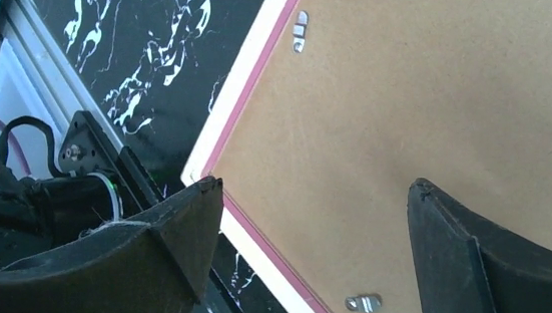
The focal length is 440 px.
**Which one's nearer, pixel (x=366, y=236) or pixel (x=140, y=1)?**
Pixel (x=366, y=236)

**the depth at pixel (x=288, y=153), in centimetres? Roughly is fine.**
27 centimeters

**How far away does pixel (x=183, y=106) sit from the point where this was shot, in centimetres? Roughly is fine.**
34 centimeters

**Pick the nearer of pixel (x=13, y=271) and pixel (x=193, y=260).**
Pixel (x=13, y=271)

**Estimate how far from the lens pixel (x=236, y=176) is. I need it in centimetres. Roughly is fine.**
30 centimeters

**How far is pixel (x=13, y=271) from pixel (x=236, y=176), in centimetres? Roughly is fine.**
23 centimeters

